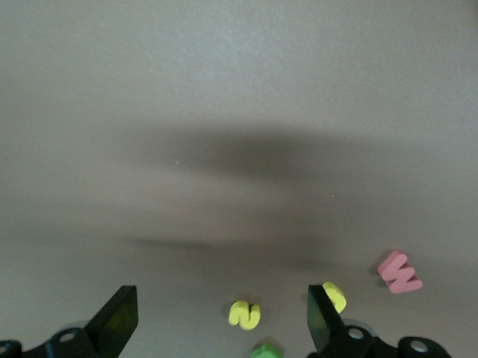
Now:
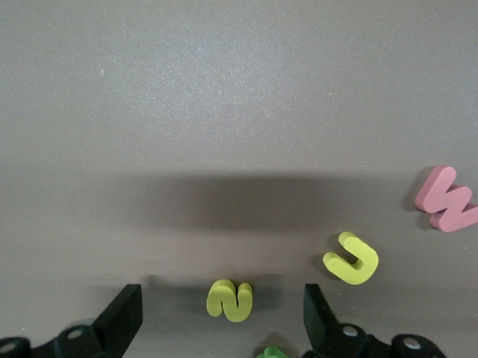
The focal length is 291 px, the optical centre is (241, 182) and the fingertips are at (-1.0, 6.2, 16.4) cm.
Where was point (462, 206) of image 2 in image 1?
[407, 278]
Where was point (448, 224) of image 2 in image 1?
[395, 289]
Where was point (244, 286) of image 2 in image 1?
[255, 307]
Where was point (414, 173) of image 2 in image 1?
[380, 252]
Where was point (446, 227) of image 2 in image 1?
[394, 290]
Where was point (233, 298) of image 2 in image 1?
[247, 315]
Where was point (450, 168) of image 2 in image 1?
[403, 255]
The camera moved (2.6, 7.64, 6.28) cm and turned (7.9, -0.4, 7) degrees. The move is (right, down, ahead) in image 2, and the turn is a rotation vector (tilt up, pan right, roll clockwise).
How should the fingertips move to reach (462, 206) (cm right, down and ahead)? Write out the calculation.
Match in image 1: (407, 278)
Lens distortion: small
Corrected for the turn = (407, 278) rotated by (-7.9, 0.4, -7) degrees = (432, 302)
Disparity in y = 302 − 206 = 96 px
Pixels from centre = 302 − 182 = 120 px
Depth = (focal length × move down − pixels from centre × move ahead) ÷ disparity = (291 × 7.64 − 120 × 6.28) ÷ 96 = (2223.24 − 753.6) ÷ 96 = 1469.64 ÷ 96 = 15.3 cm
Right of the camera ≈ 11.8 cm
Down from the camera ≈ 1.3 cm
From the fingertips = (right, down, depth) − fingertips = (11.8, 1.3, 15.3) − (-1.0, 6.2, 16.4) = (12.8, -4.9, -1.1) cm
Would the fingertips close on that exact spot? no
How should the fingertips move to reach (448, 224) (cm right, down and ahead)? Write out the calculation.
Match in image 1: (395, 289)
Lens distortion: small
Corrected for the turn = (395, 289) rotated by (-7.9, 0.4, -7) degrees = (422, 316)
Disparity in y = 316 − 224 = 92 px
Pixels from centre = 316 − 182 = 134 px
Depth = (focal length × move down − pixels from centre × move ahead) ÷ disparity = (291 × 7.64 − 134 × 6.28) ÷ 92 = (2223.24 − 841.52) ÷ 92 = 1381.72 ÷ 92 = 15.0 cm
Right of the camera = (x − centre x) × depth ÷ focal length = (448 − 241) × 15.0 ÷ 291 = 10.7 cm
Down from the camera = (y − centre y) × depth ÷ focal length = (224 − 182) × 15.0 ÷ 291 = 2.2 cm
From the fingertips = (right, down, depth) − fingertips = (10.7, 2.2, 15.0) − (-1.0, 6.2, 16.4) = (11.7, -4.0, -1.4) cm
Would the fingertips close on that exact spot? no
